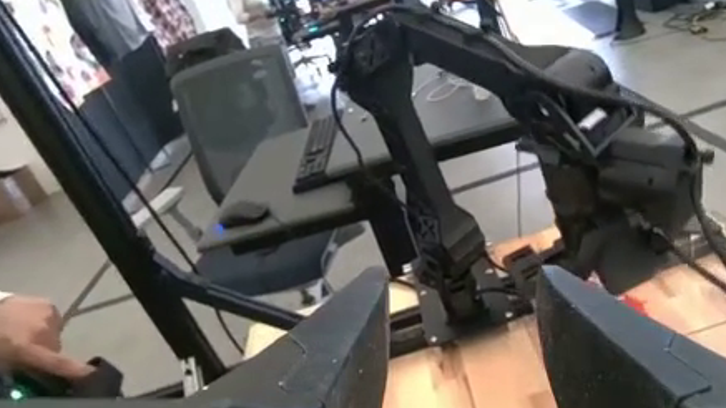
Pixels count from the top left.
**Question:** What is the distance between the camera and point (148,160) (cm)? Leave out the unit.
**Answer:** 512.8

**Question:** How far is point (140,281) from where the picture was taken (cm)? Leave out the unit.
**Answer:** 68.4

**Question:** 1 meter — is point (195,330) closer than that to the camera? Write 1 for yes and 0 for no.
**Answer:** 1

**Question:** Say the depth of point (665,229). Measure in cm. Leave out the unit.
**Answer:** 41.7

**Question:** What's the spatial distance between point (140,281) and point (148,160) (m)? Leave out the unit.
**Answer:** 4.775

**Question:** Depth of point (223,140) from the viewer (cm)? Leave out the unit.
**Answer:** 203.6

